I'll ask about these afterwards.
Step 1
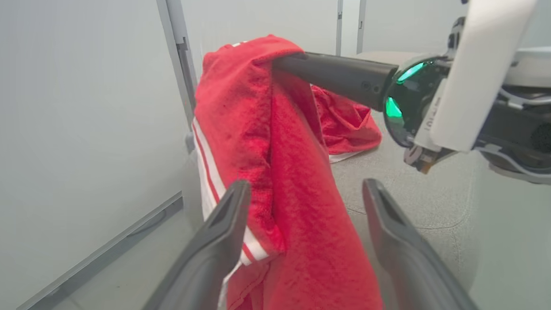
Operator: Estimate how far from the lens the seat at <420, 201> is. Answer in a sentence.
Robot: I'd estimate 39.0 centimetres.
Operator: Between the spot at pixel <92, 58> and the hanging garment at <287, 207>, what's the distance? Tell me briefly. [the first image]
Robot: Roughly 65.6 centimetres.
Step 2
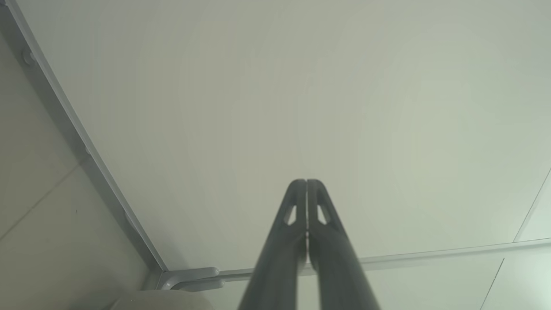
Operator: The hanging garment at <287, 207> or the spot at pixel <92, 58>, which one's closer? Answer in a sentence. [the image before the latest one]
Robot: The hanging garment at <287, 207> is the nearer one.
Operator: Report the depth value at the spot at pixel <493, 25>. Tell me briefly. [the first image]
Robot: 9.5 centimetres or so.
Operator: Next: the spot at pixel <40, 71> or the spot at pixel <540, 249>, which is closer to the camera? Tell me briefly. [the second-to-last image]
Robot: The spot at pixel <40, 71>.
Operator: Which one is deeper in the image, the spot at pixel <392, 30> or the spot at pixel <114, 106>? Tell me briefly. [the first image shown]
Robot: the spot at pixel <392, 30>
